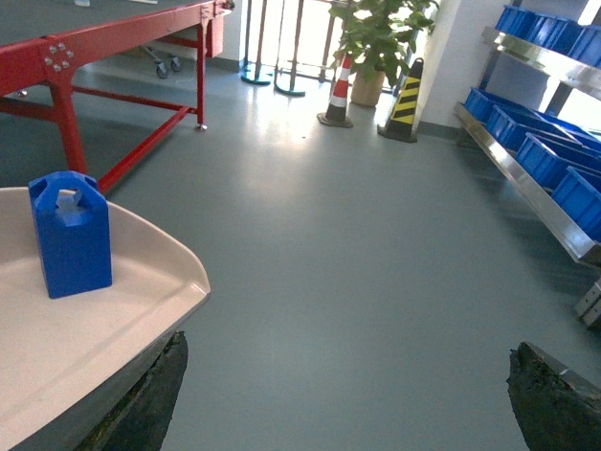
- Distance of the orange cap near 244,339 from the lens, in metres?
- The camera can't see the orange cap from here.
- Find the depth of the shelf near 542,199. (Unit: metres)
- 1.906 m.
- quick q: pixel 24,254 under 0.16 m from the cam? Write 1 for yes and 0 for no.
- 0
